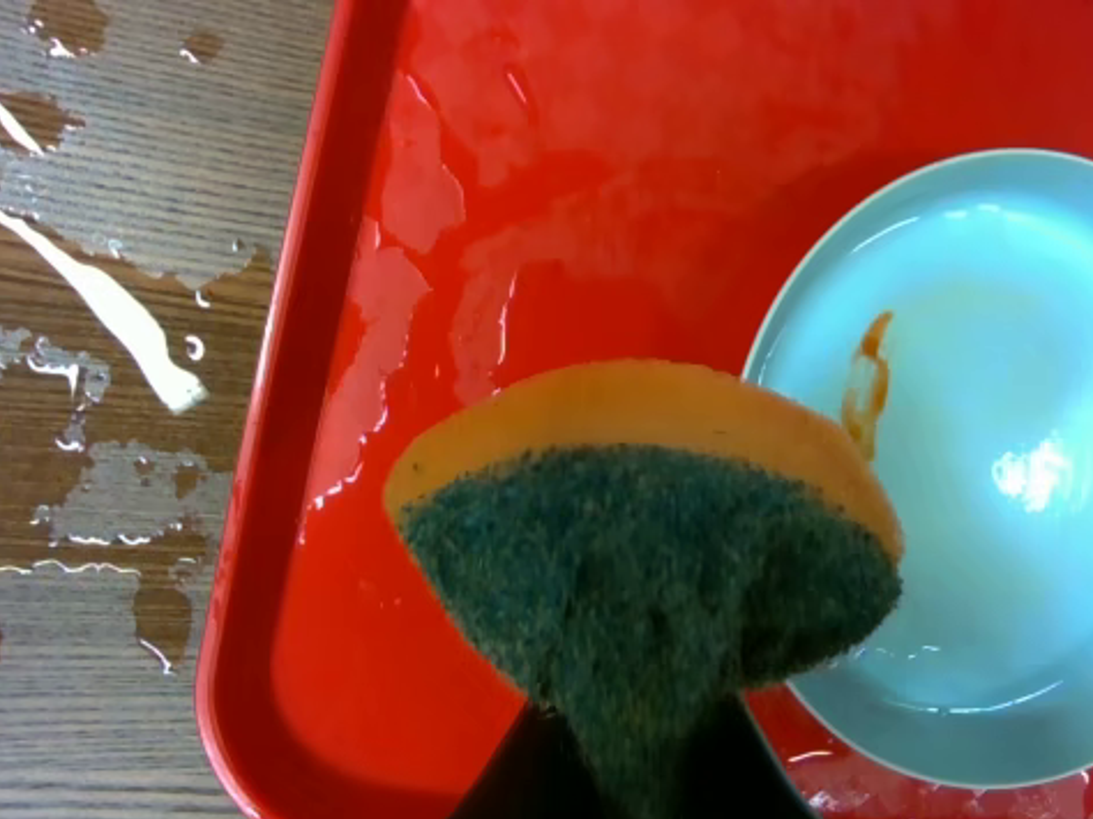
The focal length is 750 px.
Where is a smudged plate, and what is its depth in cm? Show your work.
Location: (1015, 296)
Edge pixels: (976, 156), (1068, 774)
Size in pixels = √((1068 - 976)² + (774 - 156)²) = 625 px
Actual size ≈ 19.0 cm
Distance from the camera = focal length × actual size / size in pixels = 750 × 19.0 / 625 = 22.8 cm
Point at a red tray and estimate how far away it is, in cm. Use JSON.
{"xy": [589, 160], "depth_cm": 20.7}
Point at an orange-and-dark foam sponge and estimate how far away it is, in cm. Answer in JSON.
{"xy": [642, 515], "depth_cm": 7.4}
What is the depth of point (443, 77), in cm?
19.8
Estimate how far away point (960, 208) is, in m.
0.22
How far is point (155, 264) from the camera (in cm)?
18.6
